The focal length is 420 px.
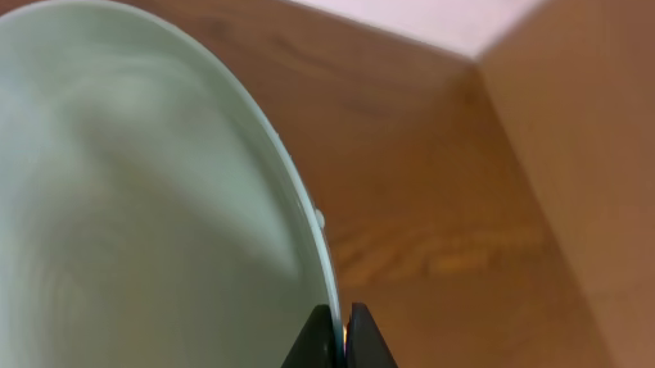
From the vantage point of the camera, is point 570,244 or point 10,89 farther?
point 570,244

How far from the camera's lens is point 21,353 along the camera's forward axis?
133 millimetres

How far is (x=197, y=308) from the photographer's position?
0.369 ft

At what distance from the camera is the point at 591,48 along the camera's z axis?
572 millimetres

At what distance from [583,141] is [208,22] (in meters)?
0.513

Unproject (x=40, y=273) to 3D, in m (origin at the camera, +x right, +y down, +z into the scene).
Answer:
(-0.088, 0.028, 0.128)

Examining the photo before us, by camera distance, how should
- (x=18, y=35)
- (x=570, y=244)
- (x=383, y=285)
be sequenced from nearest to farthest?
(x=18, y=35) → (x=383, y=285) → (x=570, y=244)

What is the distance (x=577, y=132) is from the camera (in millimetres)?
582

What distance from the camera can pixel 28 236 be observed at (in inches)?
5.04

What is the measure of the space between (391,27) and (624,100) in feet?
1.078

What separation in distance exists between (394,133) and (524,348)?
0.282 m

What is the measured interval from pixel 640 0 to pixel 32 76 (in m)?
0.670

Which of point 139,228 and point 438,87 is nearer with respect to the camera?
point 139,228

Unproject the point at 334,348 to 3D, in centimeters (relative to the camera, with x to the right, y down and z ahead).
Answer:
(0.1, 3.0, 7.6)

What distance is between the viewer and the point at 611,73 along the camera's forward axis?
0.550m

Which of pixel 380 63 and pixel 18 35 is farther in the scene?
pixel 380 63

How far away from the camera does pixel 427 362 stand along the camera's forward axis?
0.369 m

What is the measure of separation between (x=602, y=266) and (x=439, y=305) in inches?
11.40

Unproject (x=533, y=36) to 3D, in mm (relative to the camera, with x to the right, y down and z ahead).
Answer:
(321, -230, 642)

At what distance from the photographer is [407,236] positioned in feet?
1.424

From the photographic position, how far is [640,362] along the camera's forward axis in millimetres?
504

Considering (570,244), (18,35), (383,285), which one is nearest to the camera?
(18,35)

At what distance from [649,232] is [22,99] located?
24.77 inches
